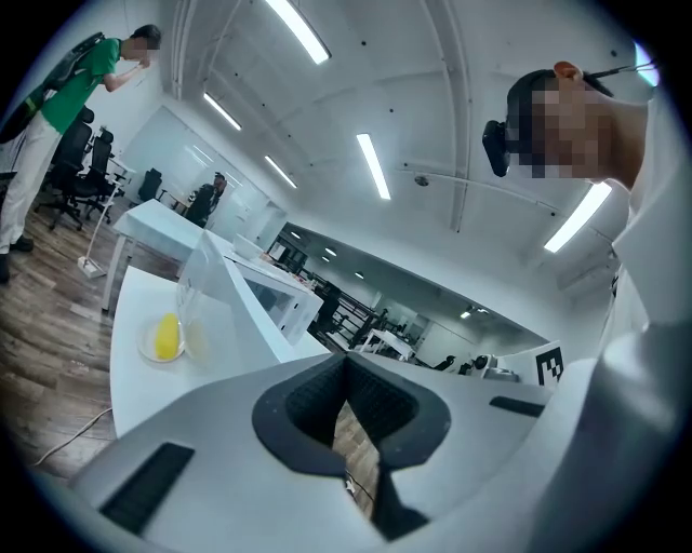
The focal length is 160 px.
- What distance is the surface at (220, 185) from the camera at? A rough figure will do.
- Looks like 2.4 meters.
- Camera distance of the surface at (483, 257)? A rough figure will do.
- Somewhere near 2.7 meters.
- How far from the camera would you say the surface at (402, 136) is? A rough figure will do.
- The depth is 2.2 meters.
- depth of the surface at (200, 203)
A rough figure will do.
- Looks like 2.5 meters.
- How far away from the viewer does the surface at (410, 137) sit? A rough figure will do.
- Estimated at 2.1 meters.
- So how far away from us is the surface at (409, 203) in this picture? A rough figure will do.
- Roughly 3.5 meters.
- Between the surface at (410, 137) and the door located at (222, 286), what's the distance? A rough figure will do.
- 3.2 meters
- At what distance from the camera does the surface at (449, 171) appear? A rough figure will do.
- About 2.2 meters.
